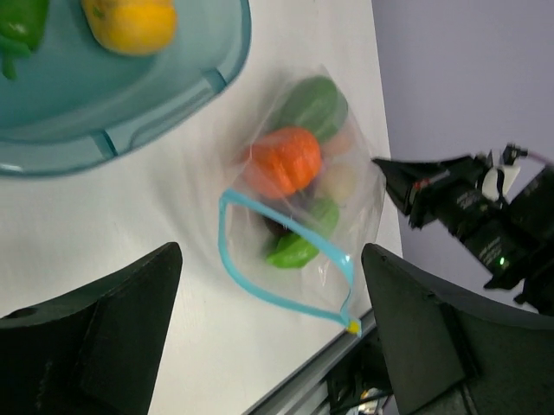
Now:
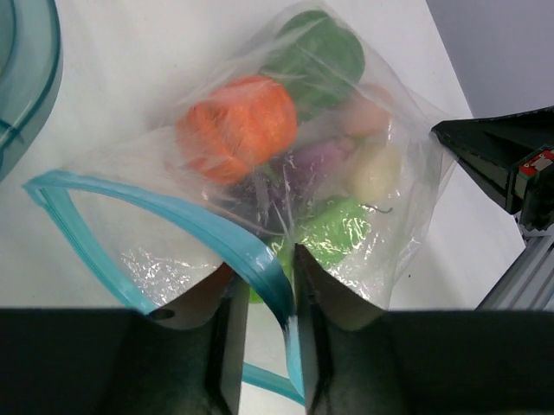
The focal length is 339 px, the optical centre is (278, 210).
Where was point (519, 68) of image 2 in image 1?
[425, 158]
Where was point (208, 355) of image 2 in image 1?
on the gripper
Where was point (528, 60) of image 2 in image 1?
[431, 155]
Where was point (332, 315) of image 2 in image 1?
on the gripper
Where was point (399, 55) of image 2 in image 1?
[363, 122]
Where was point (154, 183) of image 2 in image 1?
[226, 145]
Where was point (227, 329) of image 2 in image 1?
on the gripper
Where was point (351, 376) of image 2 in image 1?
on the gripper
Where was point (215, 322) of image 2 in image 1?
on the gripper
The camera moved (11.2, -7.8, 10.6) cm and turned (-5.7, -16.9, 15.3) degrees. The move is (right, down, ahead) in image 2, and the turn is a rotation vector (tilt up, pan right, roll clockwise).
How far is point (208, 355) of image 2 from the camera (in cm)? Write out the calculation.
Match in image 1: it moves with the camera, so can't triangulate
Estimated depth ≈ 5.1 cm
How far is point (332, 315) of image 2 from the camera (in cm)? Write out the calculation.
Match in image 1: it moves with the camera, so can't triangulate
Estimated depth ≈ 7.4 cm
